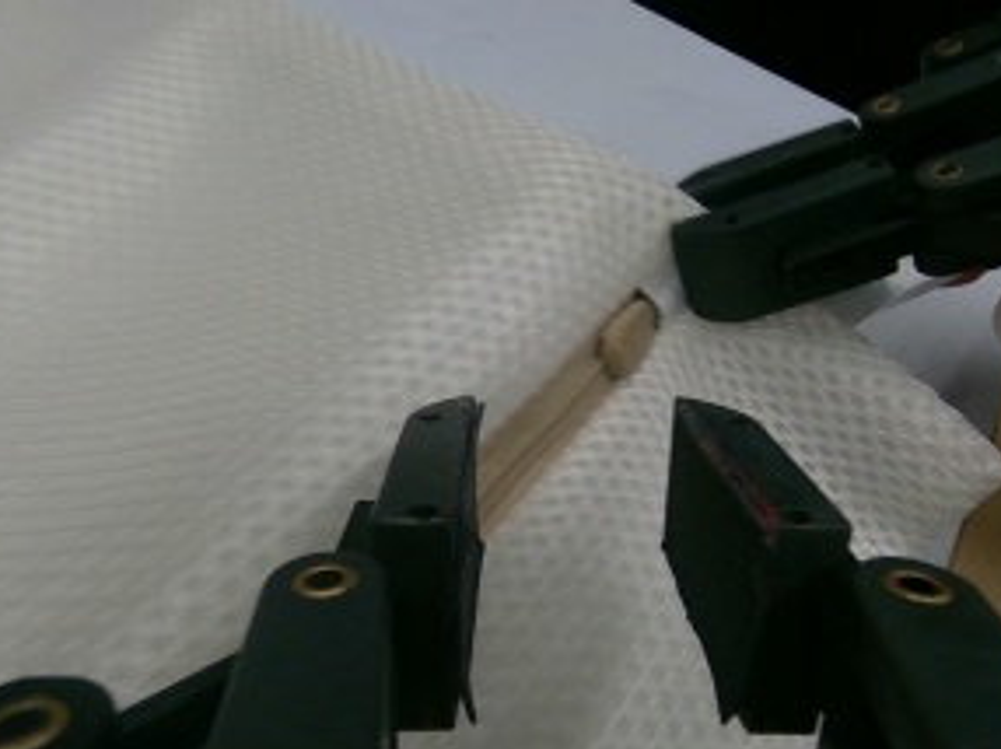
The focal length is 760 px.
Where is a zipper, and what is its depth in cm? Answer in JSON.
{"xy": [554, 411], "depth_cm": 13.5}
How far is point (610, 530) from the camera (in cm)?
12.7
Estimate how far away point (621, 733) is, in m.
0.109
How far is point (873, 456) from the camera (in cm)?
16.1
